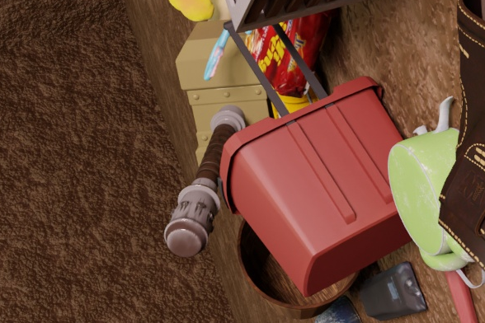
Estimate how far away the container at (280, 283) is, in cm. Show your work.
Opposite edges: (237, 233), (351, 286)
Actual size ≈ 14.3 cm
Size in pixels = √((351 − 237)² + (286 − 233)²) = 126 px
Focal length ≈ 760 px
Distance from the camera = focal length × actual size / size in pixels = 760 × 14.3 / 126 = 86.3 cm
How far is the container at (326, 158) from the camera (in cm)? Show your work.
Opposite edges: (229, 23), (310, 295)
Actual size ≈ 23.3 cm
Size in pixels = √((310 − 229)² + (295 − 23)²) = 284 px
Distance from the camera = focal length × actual size / size in pixels = 760 × 23.3 / 284 = 62.4 cm
